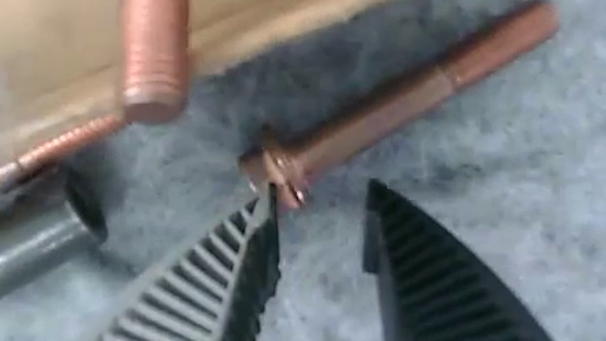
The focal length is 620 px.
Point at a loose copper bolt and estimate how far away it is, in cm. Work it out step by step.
Pixel: (398, 99)
Opposite edges: (255, 187), (528, 1)
Apparent span = √((528 - 255)² + (187 - 1)²) = 330 px
Real span ≈ 7.0 cm
Depth = focal length · real span / apparent span = 620 · 7.0 / 330 = 13.2 cm
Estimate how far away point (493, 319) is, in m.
0.090
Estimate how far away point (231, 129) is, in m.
0.129
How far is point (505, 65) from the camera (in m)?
0.136
